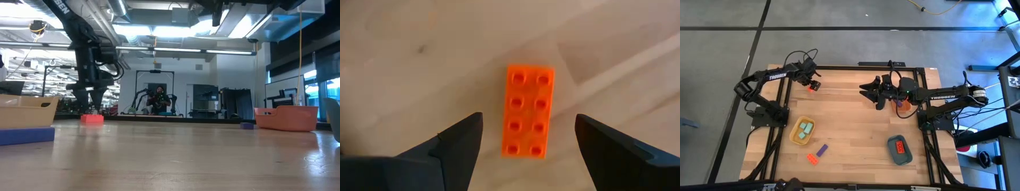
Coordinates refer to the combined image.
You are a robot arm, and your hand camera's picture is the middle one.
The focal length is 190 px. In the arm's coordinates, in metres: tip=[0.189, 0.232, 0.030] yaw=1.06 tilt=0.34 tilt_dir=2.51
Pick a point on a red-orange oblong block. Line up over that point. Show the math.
Red-orange oblong block: at (527, 110)
Going straight down, the gripper lands at: (525, 116)
Gap right in the image ≈ 0.002 m
Gap up in the image ≈ 0.003 m
Image right, in the arm's axes = (cos(yaw), sin(yaw)) = (cos(1.06), sin(1.06)) = (0.489, 0.872)
Image up, in the arm's axes = (-sin(yaw), cos(yaw)) = (-0.872, 0.489)
Move = gap right * image right + gap up * image up = 0.002 * (0.489, 0.872) + 0.003 * (-0.872, 0.489) = (-0.002, 0.003) m
Target = tip + move = (0.189, 0.232) + (-0.002, 0.003) = (0.187, 0.235) m
Length of the move = sqrt((-0.002)^2 + 0.003^2) = 0.004 m
Lined up to begin with (within 0.02 m)? 0.004 < 0.02, so yes
